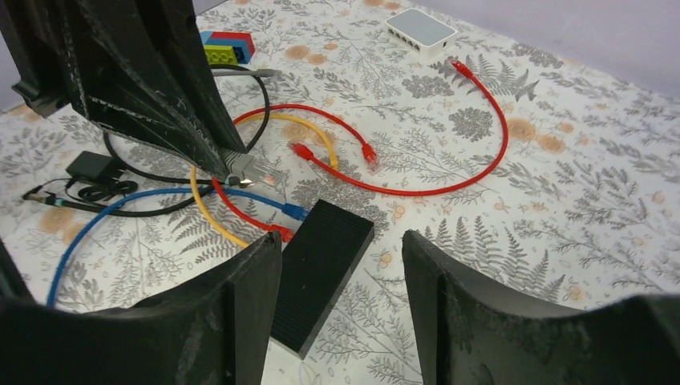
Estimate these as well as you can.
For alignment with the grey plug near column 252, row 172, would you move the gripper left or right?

left

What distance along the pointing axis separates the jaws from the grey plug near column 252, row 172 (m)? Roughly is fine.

about 0.06 m

